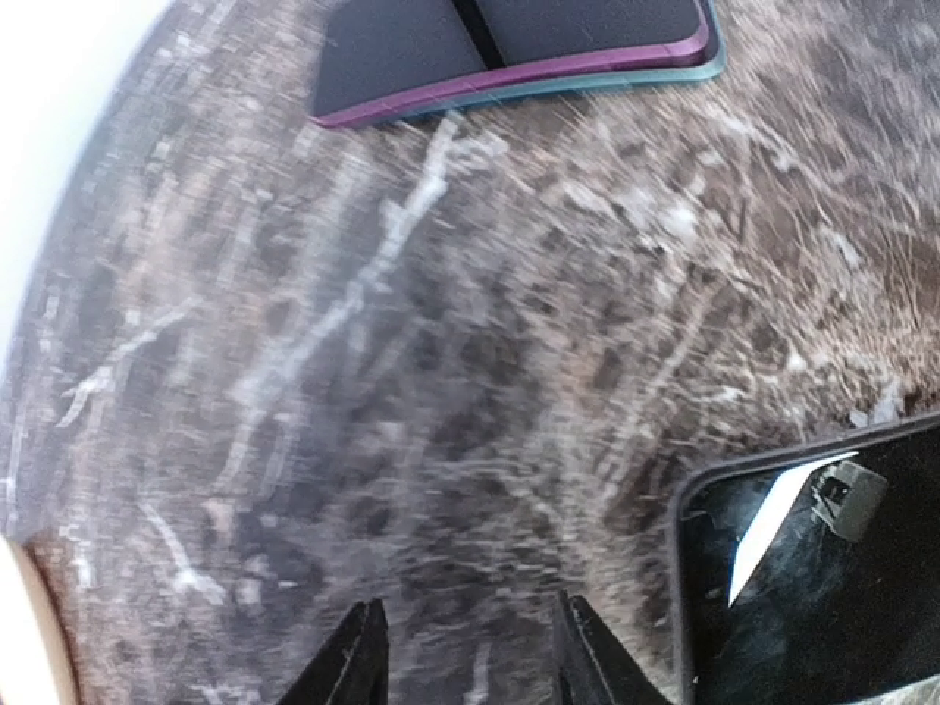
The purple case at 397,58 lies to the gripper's left.
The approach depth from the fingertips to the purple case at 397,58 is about 13.0 centimetres.
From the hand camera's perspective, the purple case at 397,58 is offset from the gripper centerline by 12.0 centimetres up.
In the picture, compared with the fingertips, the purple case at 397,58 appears higher.
